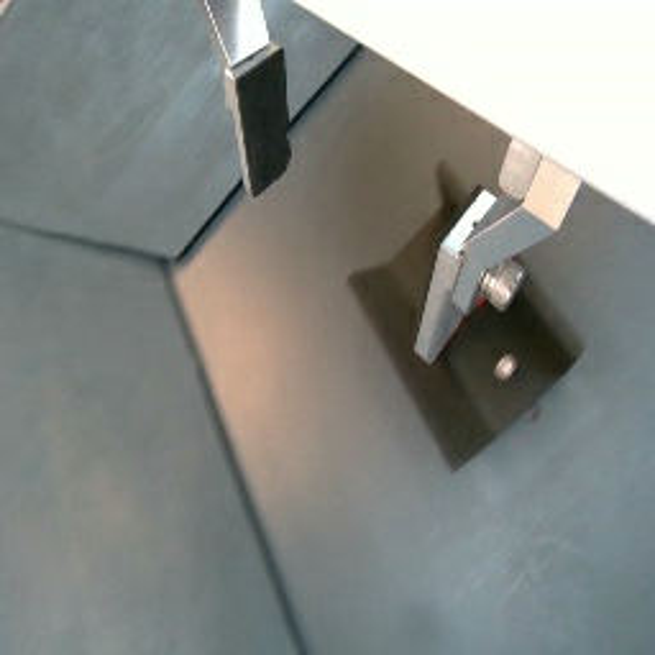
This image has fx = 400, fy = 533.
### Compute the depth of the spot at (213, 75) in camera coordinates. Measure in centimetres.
35.3

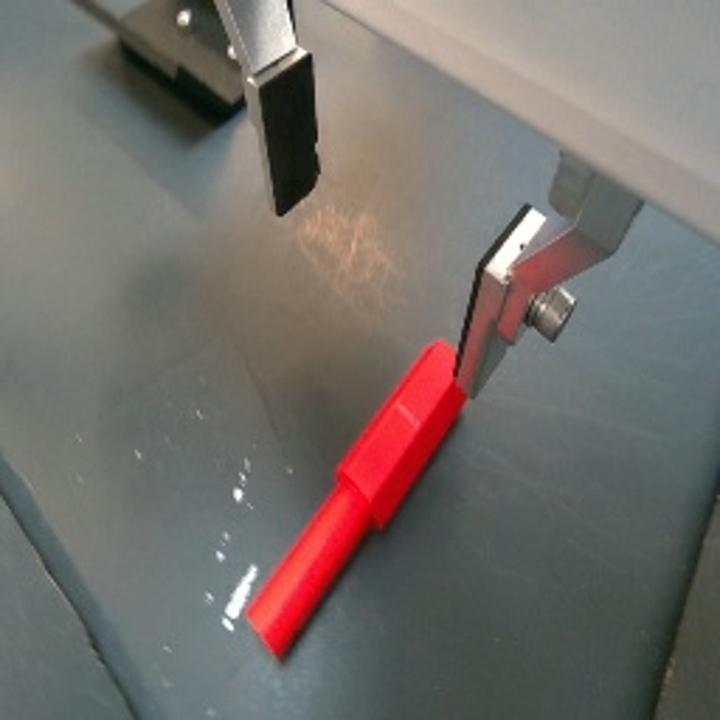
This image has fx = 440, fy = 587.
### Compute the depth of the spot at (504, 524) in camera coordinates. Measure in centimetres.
15.9

